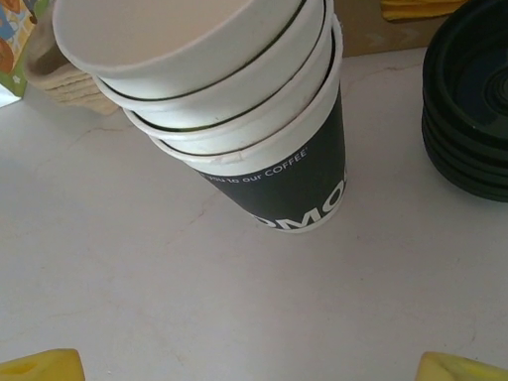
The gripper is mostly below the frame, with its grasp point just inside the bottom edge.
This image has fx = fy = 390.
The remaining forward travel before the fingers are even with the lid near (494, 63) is 13 cm.
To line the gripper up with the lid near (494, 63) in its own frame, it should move 12 cm right and 6 cm up.
